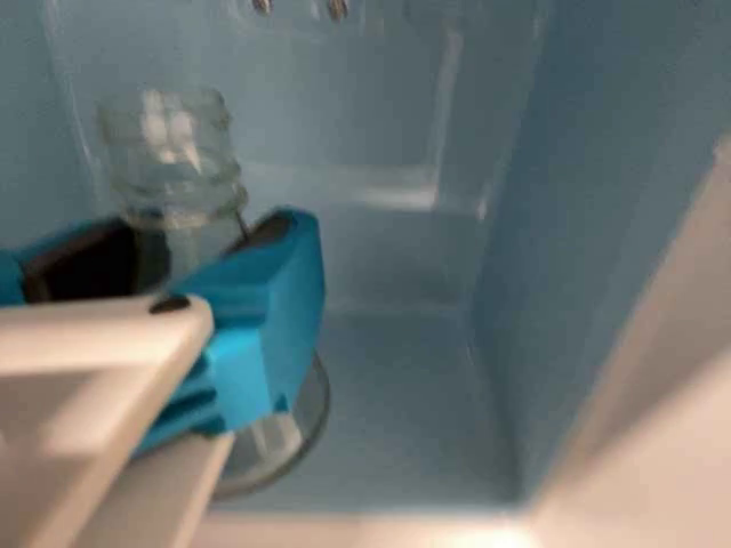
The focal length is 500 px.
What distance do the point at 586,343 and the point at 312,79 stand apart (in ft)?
0.497

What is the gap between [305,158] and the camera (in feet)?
0.768

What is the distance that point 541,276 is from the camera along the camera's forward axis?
18.0 centimetres

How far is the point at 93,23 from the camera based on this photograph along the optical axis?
0.205 m

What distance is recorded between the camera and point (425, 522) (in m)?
0.188

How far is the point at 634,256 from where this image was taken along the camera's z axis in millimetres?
133

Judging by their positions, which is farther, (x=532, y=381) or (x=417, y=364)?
(x=417, y=364)

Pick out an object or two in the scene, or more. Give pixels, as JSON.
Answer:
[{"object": "clear glass flask", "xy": [173, 150]}]

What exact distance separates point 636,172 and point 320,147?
13.8 cm

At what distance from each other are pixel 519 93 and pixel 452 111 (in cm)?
2.8

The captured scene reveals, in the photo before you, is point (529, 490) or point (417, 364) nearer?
point (529, 490)

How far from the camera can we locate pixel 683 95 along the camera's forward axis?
12.0cm

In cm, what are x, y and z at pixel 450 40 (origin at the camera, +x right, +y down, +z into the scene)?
(3.7, -9.6, 20.4)

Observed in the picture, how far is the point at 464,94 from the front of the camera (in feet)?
0.702

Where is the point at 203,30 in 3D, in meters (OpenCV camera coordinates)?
(-0.064, -0.101, 0.206)

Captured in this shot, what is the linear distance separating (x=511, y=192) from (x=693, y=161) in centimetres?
10.1

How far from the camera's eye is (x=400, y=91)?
21.7 cm

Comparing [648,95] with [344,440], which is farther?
[344,440]
